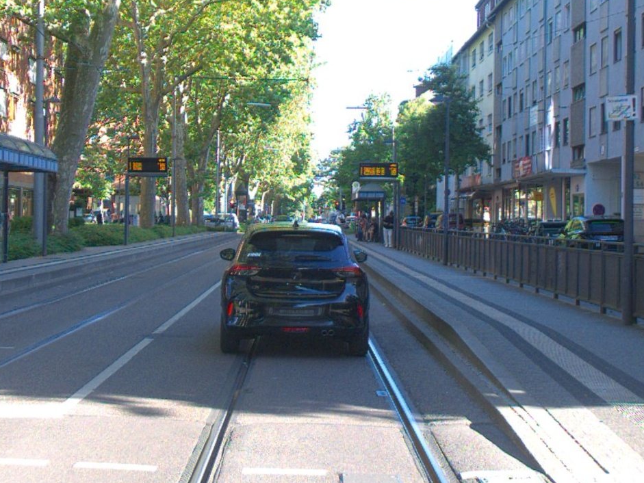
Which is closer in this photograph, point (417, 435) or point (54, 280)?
point (417, 435)

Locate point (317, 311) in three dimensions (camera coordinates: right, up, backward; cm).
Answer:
(-5, -70, -1167)

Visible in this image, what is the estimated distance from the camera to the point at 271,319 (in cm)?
1170

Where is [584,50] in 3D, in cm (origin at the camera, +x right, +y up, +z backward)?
(1235, 864, -5258)

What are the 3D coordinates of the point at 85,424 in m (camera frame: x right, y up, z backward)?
(-1.73, -1.27, -8.03)

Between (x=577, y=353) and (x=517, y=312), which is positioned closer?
(x=577, y=353)

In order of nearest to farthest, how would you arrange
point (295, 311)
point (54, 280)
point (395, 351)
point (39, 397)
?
point (39, 397), point (295, 311), point (395, 351), point (54, 280)

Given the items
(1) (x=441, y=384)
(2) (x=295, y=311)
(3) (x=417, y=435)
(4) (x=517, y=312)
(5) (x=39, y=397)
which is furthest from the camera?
(4) (x=517, y=312)

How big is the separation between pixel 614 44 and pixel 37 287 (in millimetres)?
33277

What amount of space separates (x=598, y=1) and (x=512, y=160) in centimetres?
2173

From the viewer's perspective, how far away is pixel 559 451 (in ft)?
23.6

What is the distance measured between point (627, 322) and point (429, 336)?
2.43 m

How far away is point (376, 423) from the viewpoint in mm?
8466

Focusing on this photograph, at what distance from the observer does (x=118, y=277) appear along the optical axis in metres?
27.4

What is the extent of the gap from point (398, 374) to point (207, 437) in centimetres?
347

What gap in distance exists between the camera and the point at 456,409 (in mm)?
8950

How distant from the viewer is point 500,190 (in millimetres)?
75542

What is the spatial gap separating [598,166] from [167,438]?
154 ft

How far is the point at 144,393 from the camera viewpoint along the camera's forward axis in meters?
9.52

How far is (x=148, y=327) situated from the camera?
15.0m

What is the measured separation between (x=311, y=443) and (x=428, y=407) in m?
1.78

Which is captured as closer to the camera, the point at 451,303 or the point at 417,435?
the point at 417,435

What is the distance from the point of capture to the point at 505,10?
74.2 meters
